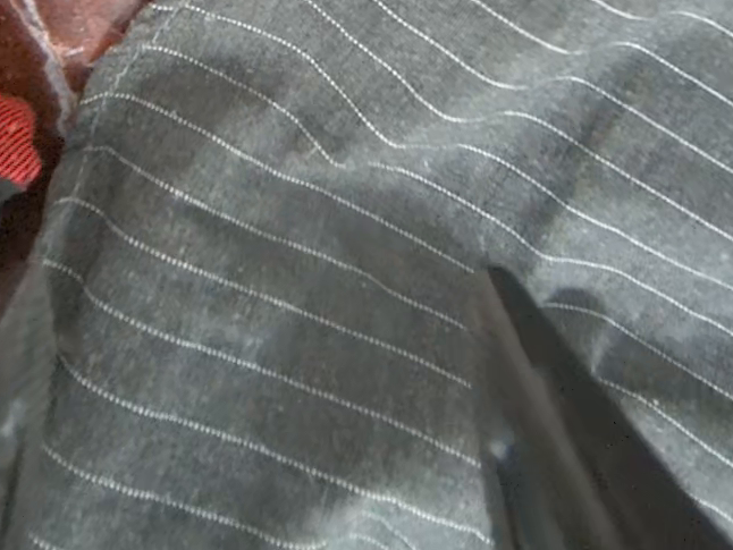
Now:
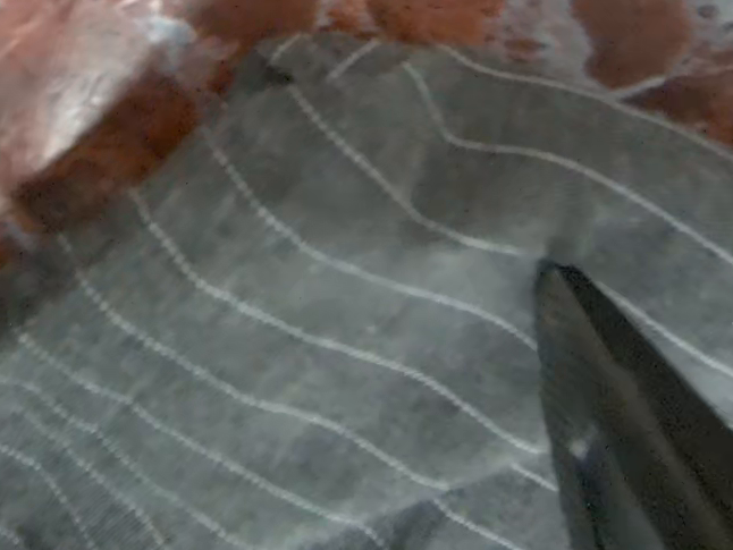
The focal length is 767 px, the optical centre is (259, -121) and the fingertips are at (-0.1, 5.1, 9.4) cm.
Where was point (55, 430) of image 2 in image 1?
[333, 3]
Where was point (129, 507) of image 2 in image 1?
[387, 69]
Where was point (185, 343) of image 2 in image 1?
out of view
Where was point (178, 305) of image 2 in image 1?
out of view
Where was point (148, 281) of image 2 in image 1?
out of view
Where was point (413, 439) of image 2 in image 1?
out of view
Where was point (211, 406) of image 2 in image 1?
out of view
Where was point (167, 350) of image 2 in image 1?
out of view
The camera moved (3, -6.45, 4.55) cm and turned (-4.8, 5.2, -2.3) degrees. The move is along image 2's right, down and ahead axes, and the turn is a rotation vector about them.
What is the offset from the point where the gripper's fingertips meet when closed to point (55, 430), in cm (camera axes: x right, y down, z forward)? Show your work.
Same point in image 1: (333, 3)
Lens distortion: small
Corrected for the turn = (333, 3) rotated by (4.8, -5.2, 2.3) degrees = (259, -61)
Parallax in y = -61 - 430 = -491 px
Pixels from centre = -61 - (-121) = 60 px
Depth = (focal length * move down - pixels from centre * move ahead) / parallax = (767 * (-6.45) - 60 * 4.55) / (-491) = (-4947.15 - 273) / (-491) = -5220.15 / (-491) = 10.6 cm
Right of the camera: about -2.8 cm
Down from the camera: about 7.1 cm
Offset = (right, down, depth) - fingertips = (-2.8, 7.1, 10.6) - (-0.1, 5.1, 9.4) = (-2.7, 2.0, 1.2) cm
Between the fingers? no
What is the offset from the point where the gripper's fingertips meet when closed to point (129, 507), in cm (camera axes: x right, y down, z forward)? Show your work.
Same point in image 1: (387, 69)
Lens distortion: small
Corrected for the turn = (387, 69) rotated by (4.8, -5.2, 2.3) degrees = (309, 4)
Parallax in y = 4 - 507 = -503 px
Pixels from centre = 4 - (-121) = 125 px
Depth = (focal length * move down - pixels from centre * move ahead) / parallax = (767 * (-6.45) - 125 * 4.55) / (-503) = (-4947.15 - 568.75) / (-503) = -5515.9 / (-503) = 11.0 cm
Right of the camera: about -1.9 cm
Down from the camera: about 8.4 cm
Offset = (right, down, depth) - fingertips = (-1.9, 8.4, 11.0) - (-0.1, 5.1, 9.4) = (-1.8, 3.3, 1.6) cm
Between the fingers? no
